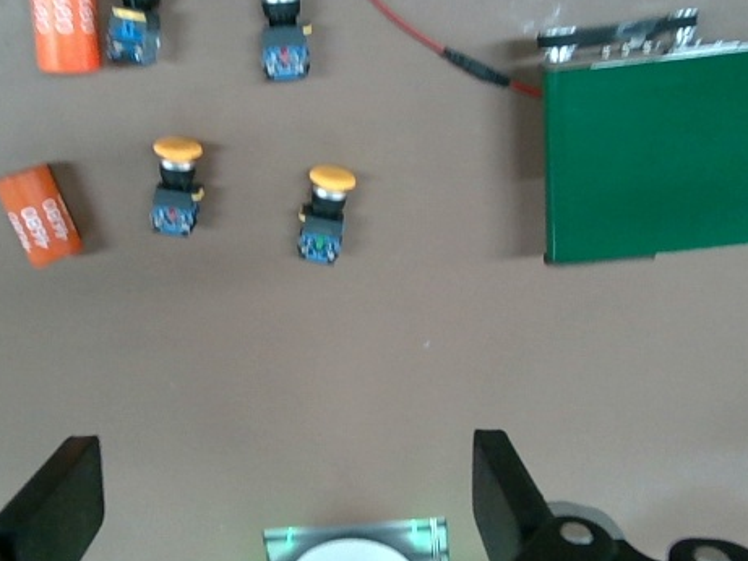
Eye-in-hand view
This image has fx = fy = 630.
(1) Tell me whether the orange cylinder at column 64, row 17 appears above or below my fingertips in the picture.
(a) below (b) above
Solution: b
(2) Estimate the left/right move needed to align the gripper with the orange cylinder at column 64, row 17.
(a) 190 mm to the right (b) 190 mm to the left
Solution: b
